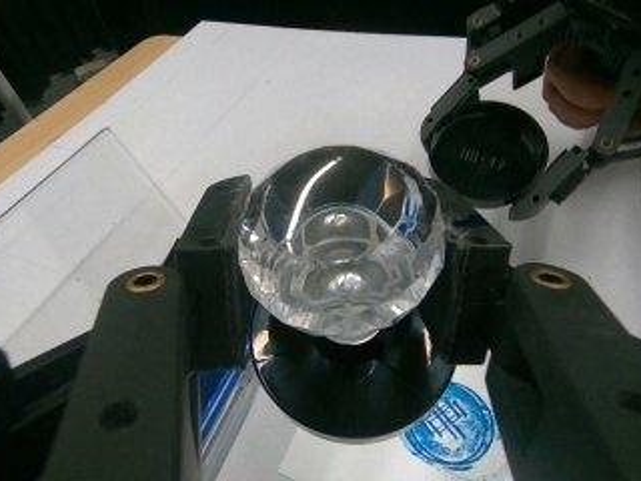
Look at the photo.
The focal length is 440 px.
Please determine how far apart the stamp at (339, 263) and pixel (261, 361) are. No need to be exact. Reply in plain English. Answer: ~0.03 meters
For this image, determine the depth of pixel (631, 271). No need to be exact. Reply in plain English. Answer: 0.26 meters.
Nearer to camera: the stamp at (339, 263), or pixel (401, 43)? Reply in plain English. Answer: The stamp at (339, 263), I think.
Tell me which of pixel (477, 145) and pixel (101, 215) sits nearer to the lens. Reply in plain English. Answer: pixel (477, 145)
Of pixel (261, 361) and pixel (447, 155), which is a longer way from the camera? Reply in plain English. Answer: It's pixel (447, 155).
